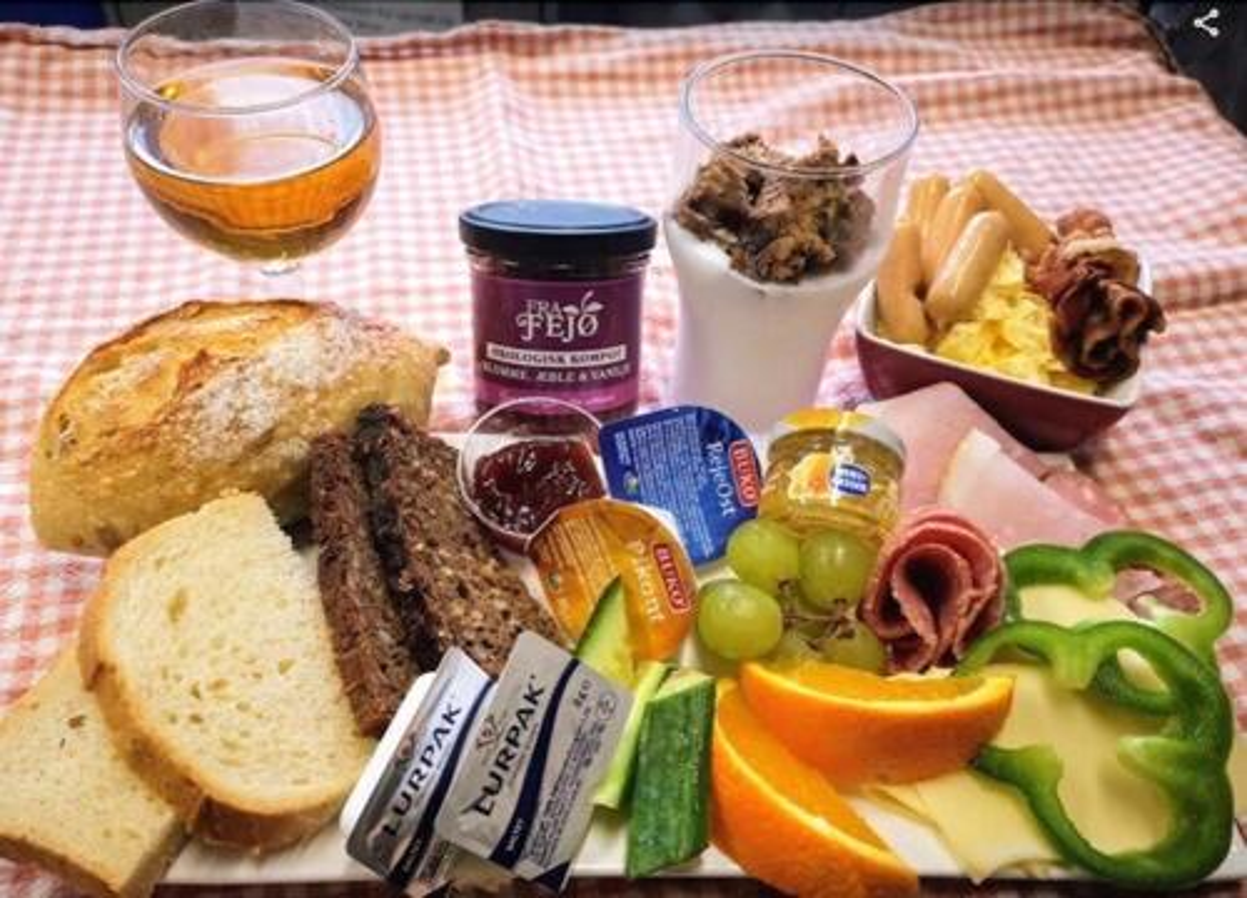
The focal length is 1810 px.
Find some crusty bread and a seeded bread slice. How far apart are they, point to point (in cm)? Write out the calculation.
Crusty bread: at (210, 415), depth ≈ 54.8 cm
Seeded bread slice: at (223, 677), depth ≈ 50.8 cm
Offset across the image ≈ 7.5 cm
Depth offset = 54.8 − 50.8 = 4.0 cm
Total distance = √(offset across the image² + depth offset²) = √(7.5² + 4.0²) = 8.5 cm
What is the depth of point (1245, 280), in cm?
76.0
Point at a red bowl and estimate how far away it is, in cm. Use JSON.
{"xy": [993, 390], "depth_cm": 62.2}
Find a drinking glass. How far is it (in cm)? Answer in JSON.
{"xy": [849, 195], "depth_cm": 57.8}
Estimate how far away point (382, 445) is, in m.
0.558
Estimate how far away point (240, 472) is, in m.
0.550
